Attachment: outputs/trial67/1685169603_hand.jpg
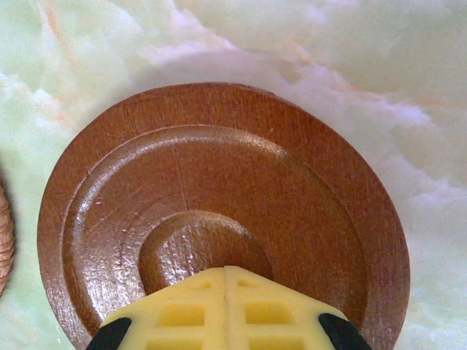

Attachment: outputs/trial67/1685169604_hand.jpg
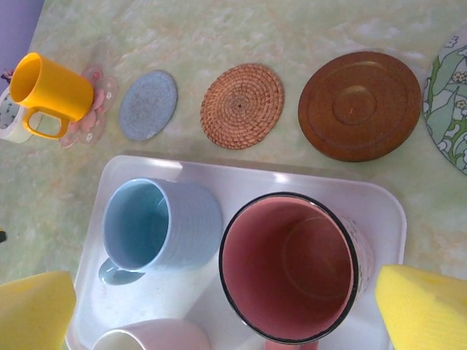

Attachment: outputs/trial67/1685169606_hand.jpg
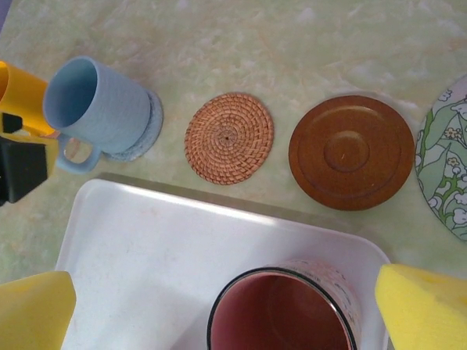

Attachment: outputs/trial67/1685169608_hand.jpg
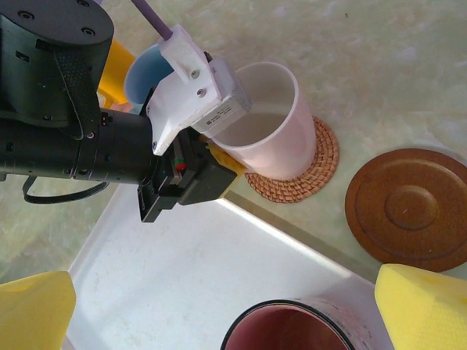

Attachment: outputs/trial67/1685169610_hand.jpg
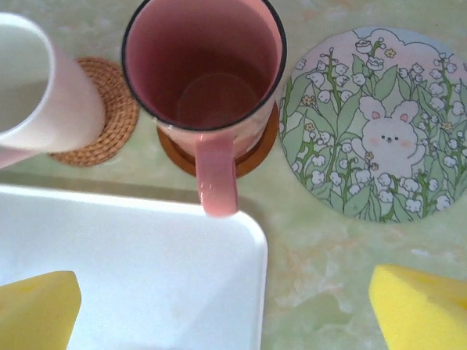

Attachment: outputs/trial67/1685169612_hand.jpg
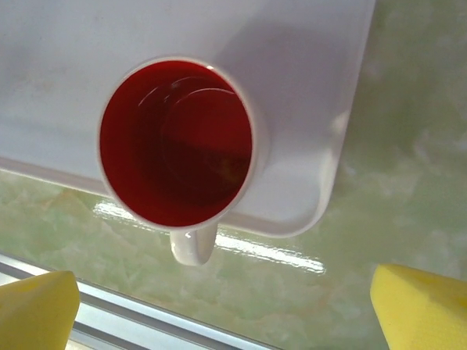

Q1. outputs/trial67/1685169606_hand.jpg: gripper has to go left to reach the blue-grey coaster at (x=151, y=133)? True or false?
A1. True

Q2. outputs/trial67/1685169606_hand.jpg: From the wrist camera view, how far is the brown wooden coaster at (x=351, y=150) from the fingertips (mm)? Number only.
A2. 233

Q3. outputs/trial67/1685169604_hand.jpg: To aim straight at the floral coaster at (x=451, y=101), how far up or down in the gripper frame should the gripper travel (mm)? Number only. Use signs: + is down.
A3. -12

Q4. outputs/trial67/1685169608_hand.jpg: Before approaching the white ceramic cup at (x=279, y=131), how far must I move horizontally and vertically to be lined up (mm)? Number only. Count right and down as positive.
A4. (+42, -1)

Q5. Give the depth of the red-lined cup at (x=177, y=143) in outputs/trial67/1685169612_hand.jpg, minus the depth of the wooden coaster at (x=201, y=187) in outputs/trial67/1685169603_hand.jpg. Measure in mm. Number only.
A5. 138

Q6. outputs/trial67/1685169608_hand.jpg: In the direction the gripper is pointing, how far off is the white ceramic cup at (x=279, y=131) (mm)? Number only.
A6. 139

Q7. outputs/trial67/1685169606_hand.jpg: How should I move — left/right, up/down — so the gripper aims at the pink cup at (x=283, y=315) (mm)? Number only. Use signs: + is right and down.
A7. (+57, +168)

